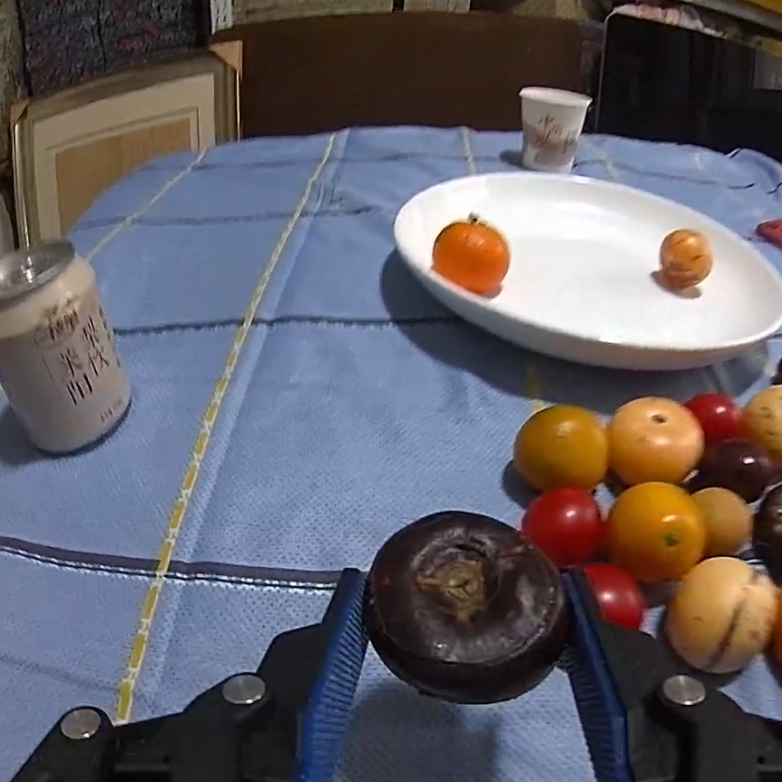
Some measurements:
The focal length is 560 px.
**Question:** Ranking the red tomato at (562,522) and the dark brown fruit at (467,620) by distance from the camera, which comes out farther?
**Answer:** The red tomato is deeper.

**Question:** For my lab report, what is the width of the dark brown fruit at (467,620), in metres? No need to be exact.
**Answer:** My estimate is 0.04 metres.

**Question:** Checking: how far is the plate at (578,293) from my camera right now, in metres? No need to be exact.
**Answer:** The depth is 0.33 metres.

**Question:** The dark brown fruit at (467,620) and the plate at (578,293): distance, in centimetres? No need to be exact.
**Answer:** I'd say 27 centimetres.

